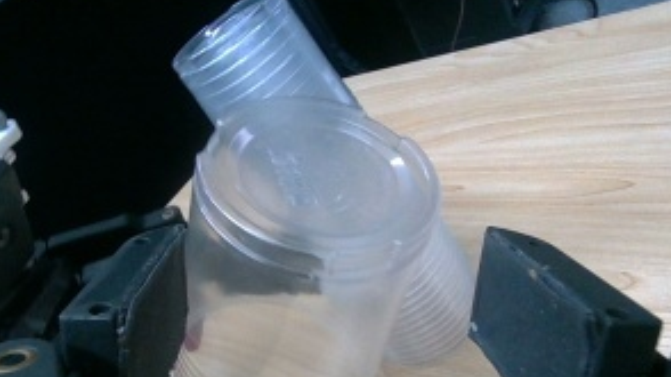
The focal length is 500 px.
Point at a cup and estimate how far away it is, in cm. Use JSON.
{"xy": [252, 60], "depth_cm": 17.6}
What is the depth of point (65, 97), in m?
1.035
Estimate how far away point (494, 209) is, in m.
0.306
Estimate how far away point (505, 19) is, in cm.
147.0
